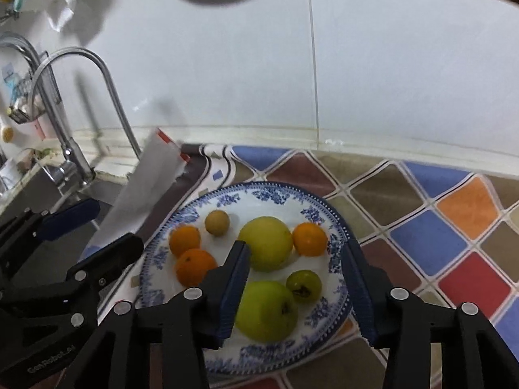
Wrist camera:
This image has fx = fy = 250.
- How wide does the small tan fruit seen at (217, 222) measure, in inches? Answer in JSON.
- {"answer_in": 1.1}
- Quick one: the blue-patterned plate or the yellow fruit seen at (265, 243), which is farther out from the camera? Answer in JSON.
- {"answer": "yellow fruit"}
